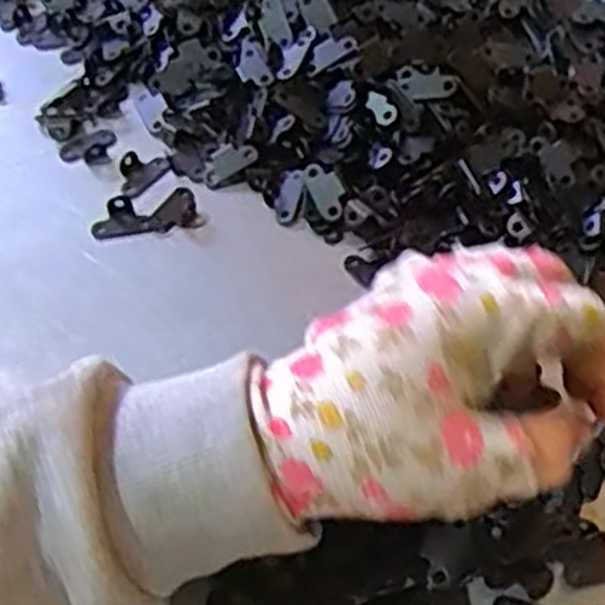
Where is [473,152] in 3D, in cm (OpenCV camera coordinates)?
(7.9, -6.8, 43.1)

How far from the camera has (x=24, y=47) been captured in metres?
0.510

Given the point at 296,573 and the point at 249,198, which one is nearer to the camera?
the point at 296,573

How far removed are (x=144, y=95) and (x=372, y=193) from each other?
0.451 feet

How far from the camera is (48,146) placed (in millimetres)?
463

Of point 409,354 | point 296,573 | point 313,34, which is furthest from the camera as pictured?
point 313,34

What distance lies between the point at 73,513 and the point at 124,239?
187 millimetres

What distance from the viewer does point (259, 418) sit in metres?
0.270

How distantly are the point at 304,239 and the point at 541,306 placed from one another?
6.80 inches

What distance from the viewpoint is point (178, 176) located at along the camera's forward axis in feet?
1.466

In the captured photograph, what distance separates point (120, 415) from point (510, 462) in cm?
12.2

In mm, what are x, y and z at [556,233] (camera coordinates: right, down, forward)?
(113, -30, 412)

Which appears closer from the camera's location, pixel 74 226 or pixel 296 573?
pixel 296 573

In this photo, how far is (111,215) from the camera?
0.433 metres

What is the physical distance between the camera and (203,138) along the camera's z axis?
45.8cm

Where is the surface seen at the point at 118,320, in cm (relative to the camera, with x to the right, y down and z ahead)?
(-8.3, 0.8, 40.6)

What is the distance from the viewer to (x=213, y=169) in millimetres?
446

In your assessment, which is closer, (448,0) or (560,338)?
(560,338)

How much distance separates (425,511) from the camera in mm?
269

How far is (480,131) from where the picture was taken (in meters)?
0.435

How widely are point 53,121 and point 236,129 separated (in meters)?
0.097

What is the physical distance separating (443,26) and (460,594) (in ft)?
0.902

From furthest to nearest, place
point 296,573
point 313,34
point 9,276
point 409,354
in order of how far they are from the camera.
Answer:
1. point 313,34
2. point 9,276
3. point 296,573
4. point 409,354
